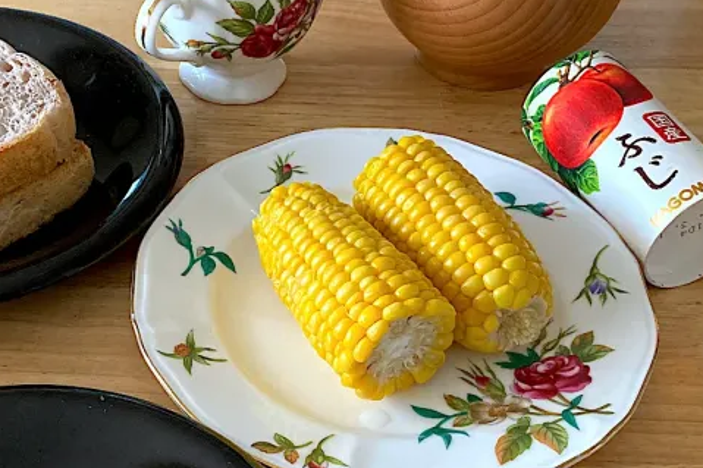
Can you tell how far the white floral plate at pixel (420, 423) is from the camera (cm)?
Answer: The depth is 53.0 centimeters.
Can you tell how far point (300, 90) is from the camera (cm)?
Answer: The depth is 68.7 centimeters.
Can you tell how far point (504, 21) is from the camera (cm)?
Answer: The depth is 63.1 centimeters.
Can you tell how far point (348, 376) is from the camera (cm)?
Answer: The depth is 53.0 centimeters.
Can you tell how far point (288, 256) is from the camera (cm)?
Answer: The depth is 56.0 centimeters.
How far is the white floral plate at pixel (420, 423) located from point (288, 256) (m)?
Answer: Straight line: 0.088 meters.
